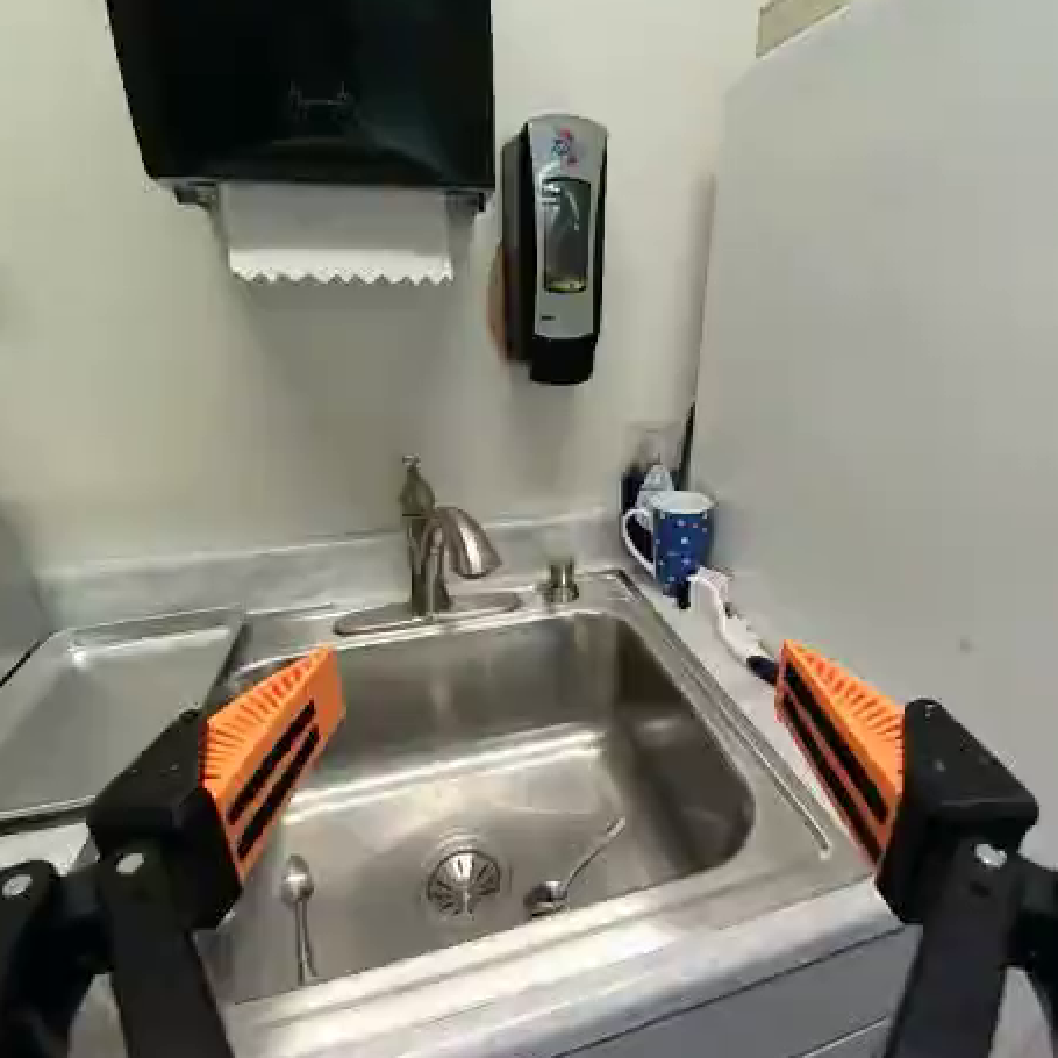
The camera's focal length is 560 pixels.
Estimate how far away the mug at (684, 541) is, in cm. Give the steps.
Real size ≈ 11.4 cm
Edges: (650, 503), (703, 563)
Apparent size = √((703 − 650)² + (563 − 503)²) = 80 px
Distance = focal length × real size ÷ apparent size = 560 × 11.4 ÷ 80 = 79.8 cm
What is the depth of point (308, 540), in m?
0.81
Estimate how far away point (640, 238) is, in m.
0.76
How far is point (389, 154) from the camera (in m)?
0.48
